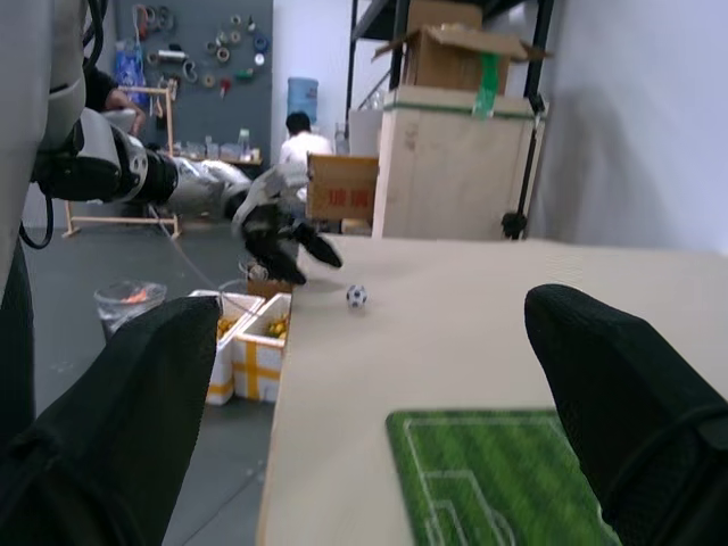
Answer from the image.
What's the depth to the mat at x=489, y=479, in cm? 26.0 cm.
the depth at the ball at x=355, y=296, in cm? 48.9 cm.
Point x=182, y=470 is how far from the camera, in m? 0.077 m.
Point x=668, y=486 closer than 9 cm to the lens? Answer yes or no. Yes.
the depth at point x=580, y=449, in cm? 8.1 cm.
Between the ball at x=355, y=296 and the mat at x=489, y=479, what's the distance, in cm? 26.0 cm.
